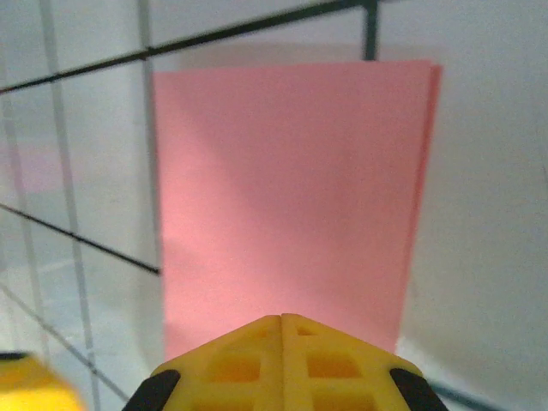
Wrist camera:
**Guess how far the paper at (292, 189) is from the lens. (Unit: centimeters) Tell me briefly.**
In this image, the depth of the paper at (292, 189) is roughly 10.9 centimeters.

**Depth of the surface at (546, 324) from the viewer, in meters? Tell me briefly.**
Seen from the camera, the surface at (546, 324) lies at a depth of 0.073 meters.

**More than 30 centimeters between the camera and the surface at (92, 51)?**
No

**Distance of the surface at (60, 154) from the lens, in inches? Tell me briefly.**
Seen from the camera, the surface at (60, 154) lies at a depth of 8.5 inches.

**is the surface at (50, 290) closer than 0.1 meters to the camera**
No

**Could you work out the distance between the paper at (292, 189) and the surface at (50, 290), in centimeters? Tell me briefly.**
The 3D distance between the paper at (292, 189) and the surface at (50, 290) comes to 26.4 centimeters.

